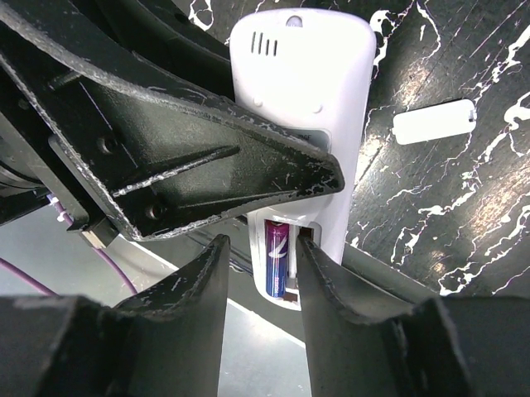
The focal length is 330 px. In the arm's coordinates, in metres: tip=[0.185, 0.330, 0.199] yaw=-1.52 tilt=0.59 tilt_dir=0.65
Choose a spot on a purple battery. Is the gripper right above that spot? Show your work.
Purple battery: pixel (277, 231)
Going straight down, the gripper lands at: (264, 244)
Offset right in the image: about 0.008 m
Offset up in the image: about 0.011 m
Image right, in the arm's axes = (cos(yaw), sin(yaw)) = (cos(-1.52), sin(-1.52)) = (0.051, -0.999)
Image up, in the arm's axes = (-sin(yaw), cos(yaw)) = (0.999, 0.051)
Move = offset right * image right + offset up * image up = 0.008 * (0.051, -0.999) + 0.011 * (0.999, 0.051) = (0.011, -0.007) m
Goal = tip + move = (0.185, 0.330) + (0.011, -0.007) = (0.196, 0.323) m
Length of the move = sqrt(0.011^2 + (-0.007)^2) = 0.013 m
Lined up (within 0.02 m)? 0.013 < 0.02, so yes
